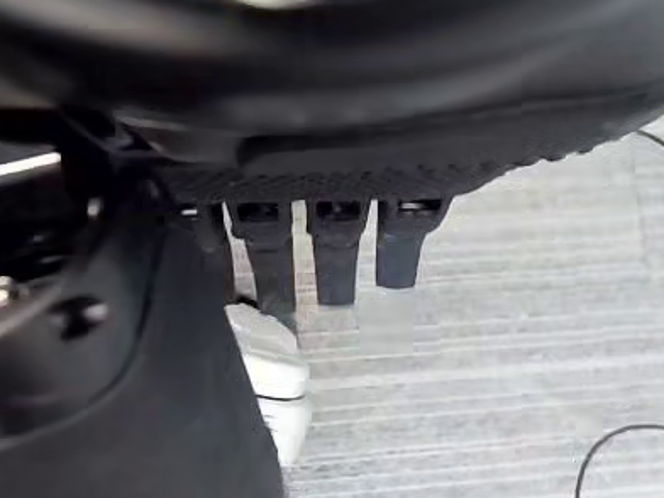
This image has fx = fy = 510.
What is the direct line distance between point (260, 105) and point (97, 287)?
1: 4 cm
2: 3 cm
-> 2
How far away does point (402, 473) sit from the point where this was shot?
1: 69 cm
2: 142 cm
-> 1
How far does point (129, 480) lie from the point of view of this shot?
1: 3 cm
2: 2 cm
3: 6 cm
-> 3
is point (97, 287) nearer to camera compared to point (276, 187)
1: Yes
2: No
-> 1
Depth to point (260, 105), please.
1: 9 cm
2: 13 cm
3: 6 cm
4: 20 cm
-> 3
